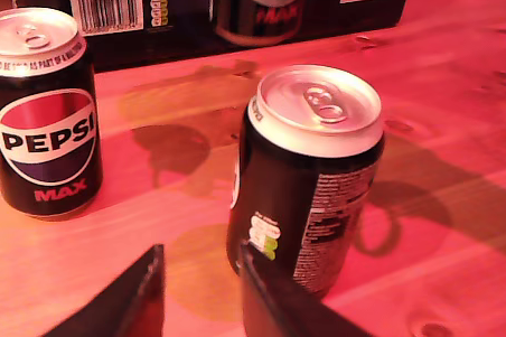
> Any idea how wide the top can at (319, 111) is in cm?
5.6 centimetres.
> Estimate the camera's range to the top can at (319, 111). [cm]
21.9 centimetres.
